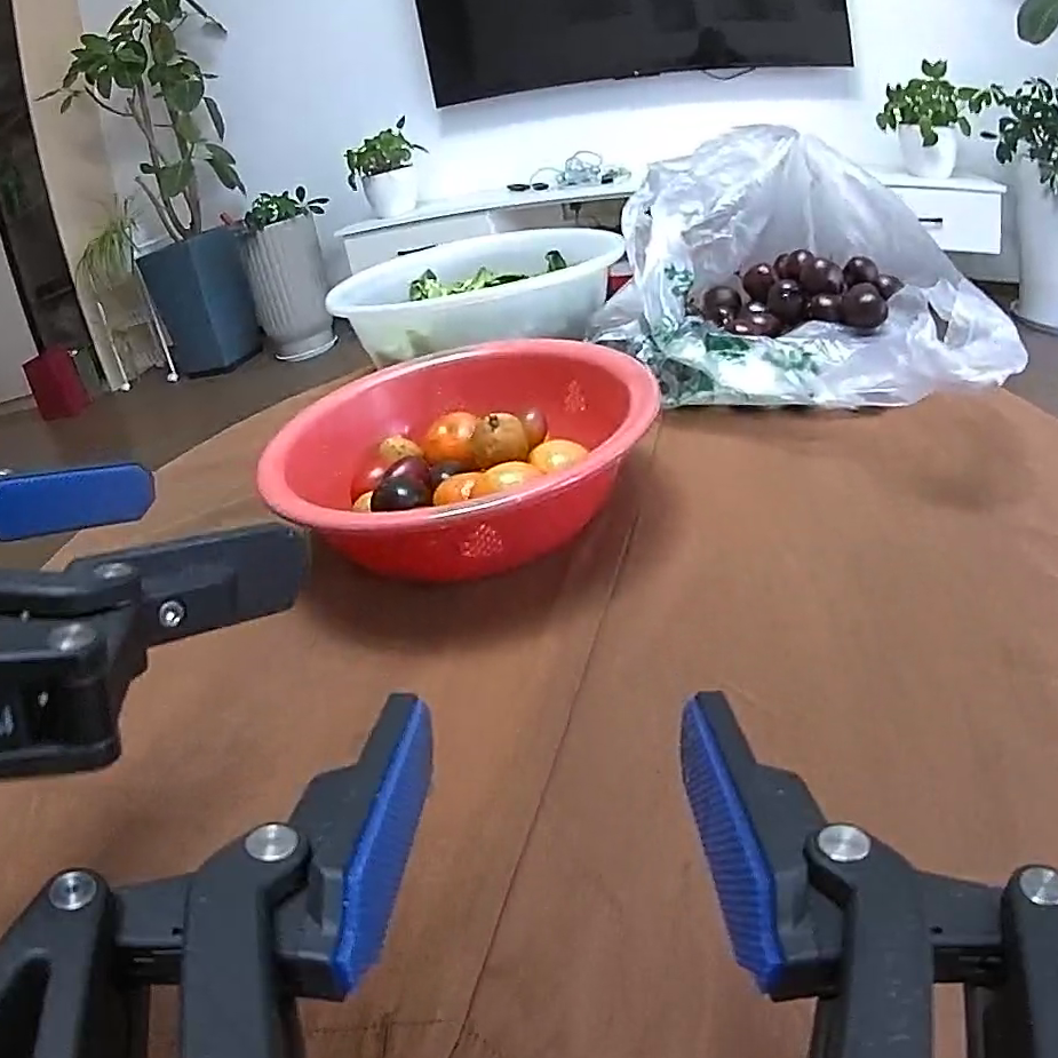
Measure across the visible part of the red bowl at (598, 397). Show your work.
True span ≈ 16.6 cm
Opposite edges: (274, 512), (655, 417)
Span in pixels = √((655 - 274)² + (512 - 417)²) = 393 px
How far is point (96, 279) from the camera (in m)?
2.381
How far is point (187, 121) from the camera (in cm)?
201.1
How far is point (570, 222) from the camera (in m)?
2.191
